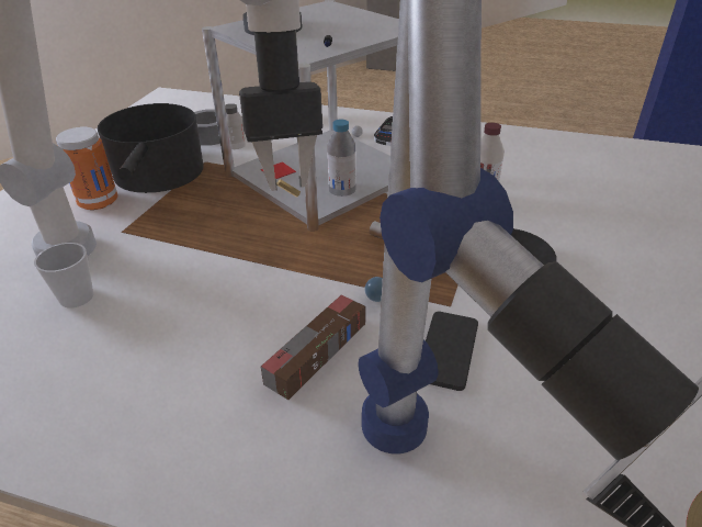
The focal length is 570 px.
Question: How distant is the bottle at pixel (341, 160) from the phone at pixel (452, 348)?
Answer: Around 0.453 metres, point to point.

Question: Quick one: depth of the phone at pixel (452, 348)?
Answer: Roughly 0.818 metres from the viewpoint.

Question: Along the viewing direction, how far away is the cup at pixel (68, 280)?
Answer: I'd say 0.868 metres.

